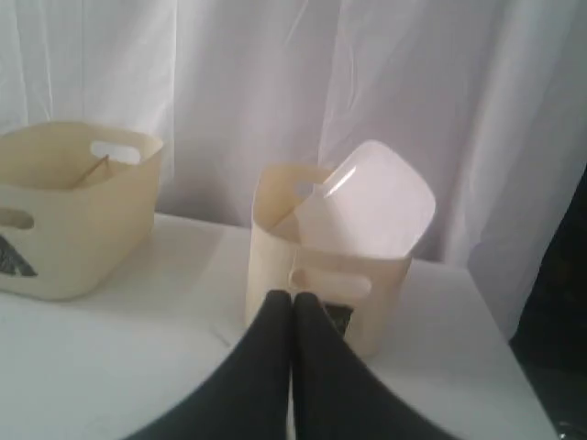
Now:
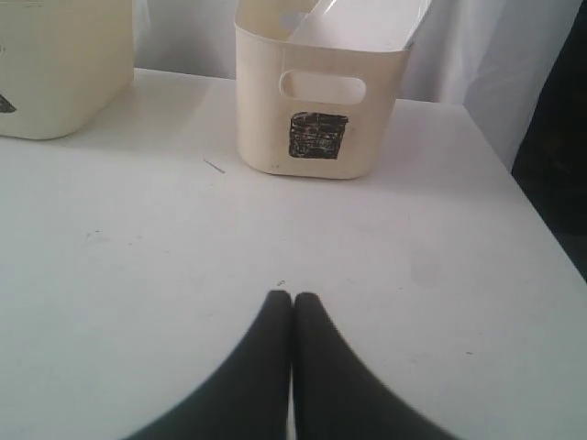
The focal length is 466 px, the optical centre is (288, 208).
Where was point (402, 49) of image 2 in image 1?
[405, 255]
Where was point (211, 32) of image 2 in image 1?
[230, 182]
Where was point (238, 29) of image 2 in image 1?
[255, 227]
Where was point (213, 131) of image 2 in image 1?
[222, 292]
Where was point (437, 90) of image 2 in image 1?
[443, 248]
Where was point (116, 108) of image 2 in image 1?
[133, 261]
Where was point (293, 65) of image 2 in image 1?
[303, 262]
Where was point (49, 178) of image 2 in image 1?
[58, 349]
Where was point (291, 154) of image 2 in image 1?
hidden
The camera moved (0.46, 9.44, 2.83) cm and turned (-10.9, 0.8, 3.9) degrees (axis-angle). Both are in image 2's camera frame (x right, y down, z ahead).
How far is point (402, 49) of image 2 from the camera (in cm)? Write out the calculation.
In image 1: (405, 255)
Lens distortion: small
Without the rotation = (405, 255) rotated by (10.9, -0.8, -3.9) degrees = (398, 158)
Shift in y = 158 - 49 = 109 px
Pixels from centre = 158 - 208 = -50 px
Depth = (focal length * move down - pixels from centre * move ahead) / shift = (466 * 9.44 - (-50) * 2.83) / 109 = (4399.04 - (-141.5)) / 109 = 4540.54 / 109 = 41.7 cm
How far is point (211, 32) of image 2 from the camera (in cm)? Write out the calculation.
In image 1: (230, 182)
Lens distortion: small
Without the rotation = (230, 182) rotated by (10.9, -0.8, -3.9) degrees = (217, 95)
Shift in y = 95 - 32 = 63 px
Pixels from centre = 95 - 208 = -113 px
Depth = (focal length * move down - pixels from centre * move ahead) / shift = (466 * 9.44 - (-113) * 2.83) / 63 = (4399.04 - (-319.79)) / 63 = 4718.83 / 63 = 74.9 cm
